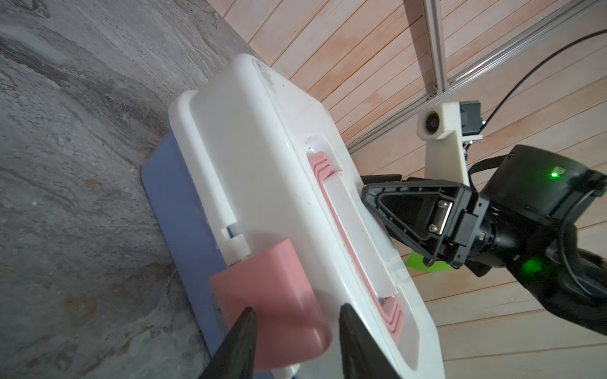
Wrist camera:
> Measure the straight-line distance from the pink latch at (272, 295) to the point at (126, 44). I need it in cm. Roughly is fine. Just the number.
28
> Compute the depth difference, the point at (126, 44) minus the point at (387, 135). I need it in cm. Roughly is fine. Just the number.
-64
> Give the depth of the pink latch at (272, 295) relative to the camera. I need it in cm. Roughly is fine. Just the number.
9
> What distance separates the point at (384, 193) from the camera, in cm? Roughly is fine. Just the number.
19
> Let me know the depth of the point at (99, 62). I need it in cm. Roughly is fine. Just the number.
19
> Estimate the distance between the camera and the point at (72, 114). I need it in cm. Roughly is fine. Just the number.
15
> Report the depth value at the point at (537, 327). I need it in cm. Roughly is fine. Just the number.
52
